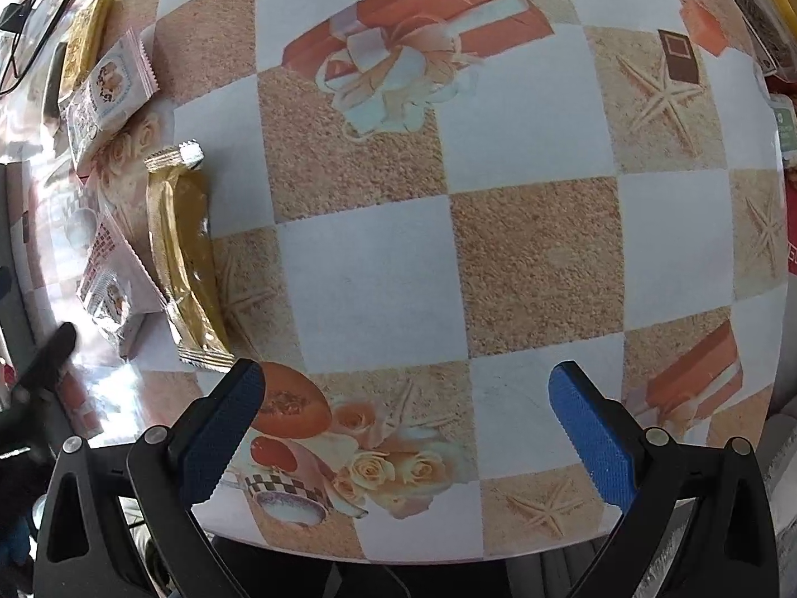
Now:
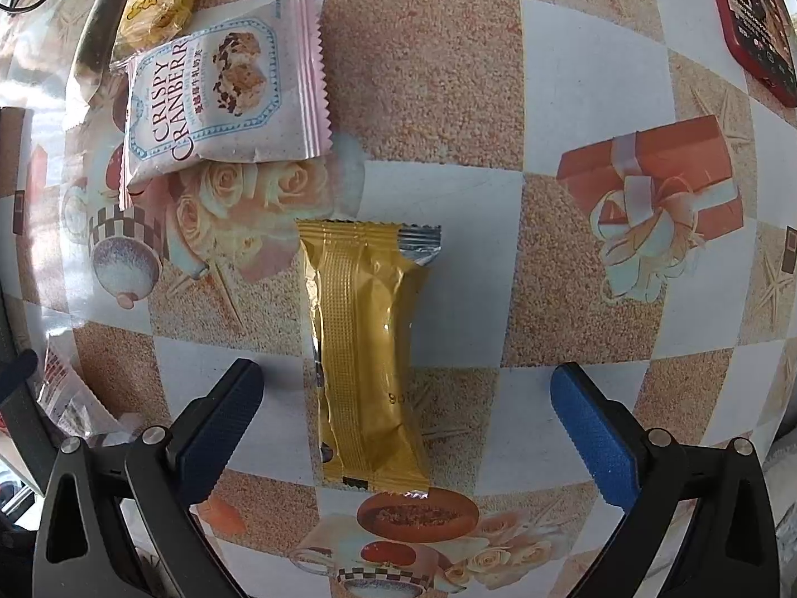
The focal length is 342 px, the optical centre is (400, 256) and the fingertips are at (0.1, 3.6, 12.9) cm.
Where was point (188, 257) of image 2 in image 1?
[108, 205]
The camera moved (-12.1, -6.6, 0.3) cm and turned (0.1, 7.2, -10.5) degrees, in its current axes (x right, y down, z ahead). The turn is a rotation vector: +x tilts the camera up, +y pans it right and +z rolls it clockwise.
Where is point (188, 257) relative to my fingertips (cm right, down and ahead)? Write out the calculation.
In image 1: (108, 205)
Lens distortion: too large to triangulate
Depth ≈ 11.5 cm
Right of the camera ≈ -8.2 cm
Down from the camera ≈ 0.0 cm
Offset = (right, down, depth) − fingertips = (-8.2, 0.0, 11.5) − (0.1, 3.6, 12.9) = (-8.3, -3.6, -1.4) cm
Between the fingers? no
